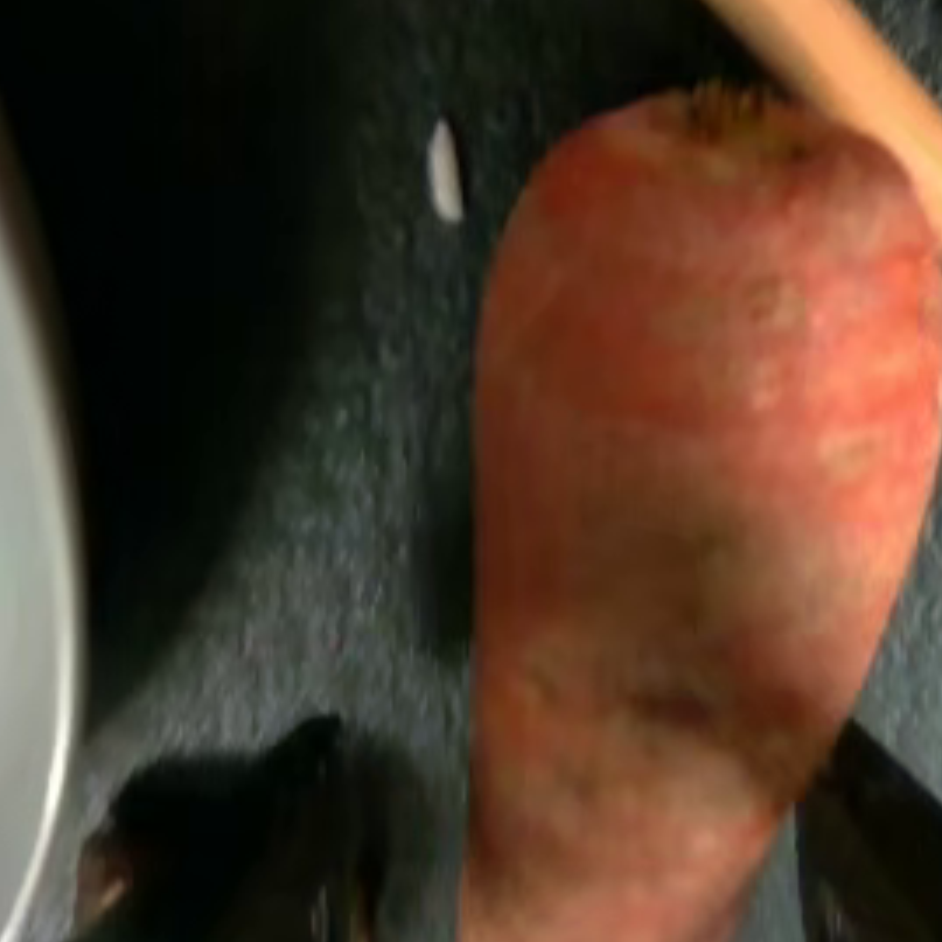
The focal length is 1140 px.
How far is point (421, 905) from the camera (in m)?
0.119
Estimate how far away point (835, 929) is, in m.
0.083
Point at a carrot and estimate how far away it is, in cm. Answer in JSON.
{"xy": [709, 383], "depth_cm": 6.3}
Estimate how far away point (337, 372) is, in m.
0.094
